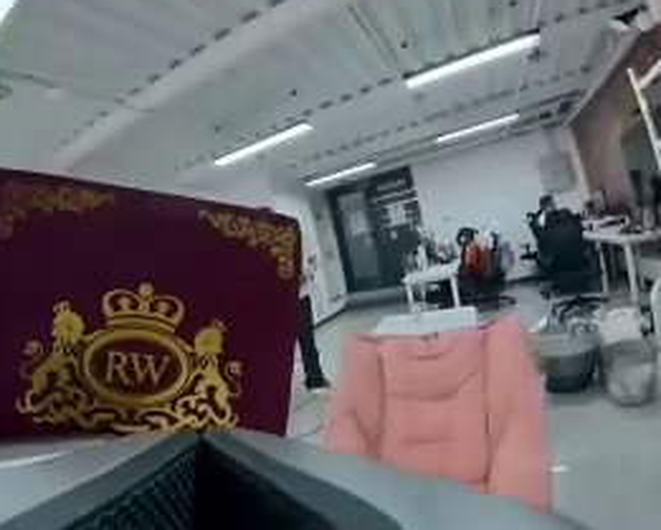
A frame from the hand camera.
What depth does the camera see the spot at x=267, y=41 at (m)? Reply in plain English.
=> The image puts the spot at x=267, y=41 at a depth of 2.29 meters.
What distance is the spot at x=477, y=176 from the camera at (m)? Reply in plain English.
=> The depth of the spot at x=477, y=176 is 5.84 meters.
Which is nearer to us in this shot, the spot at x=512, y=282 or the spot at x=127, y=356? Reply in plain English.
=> Between the spot at x=512, y=282 and the spot at x=127, y=356, the one closer to the camera is the spot at x=127, y=356.
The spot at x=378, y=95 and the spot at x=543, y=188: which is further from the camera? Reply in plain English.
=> In terms of distance to the camera, between the spot at x=378, y=95 and the spot at x=543, y=188 the larger belongs to the spot at x=543, y=188.
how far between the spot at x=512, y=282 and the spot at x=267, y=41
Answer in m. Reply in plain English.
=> The real-world distance between the spot at x=512, y=282 and the spot at x=267, y=41 is approximately 5.54 meters.
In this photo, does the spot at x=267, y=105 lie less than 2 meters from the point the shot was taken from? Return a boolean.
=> False
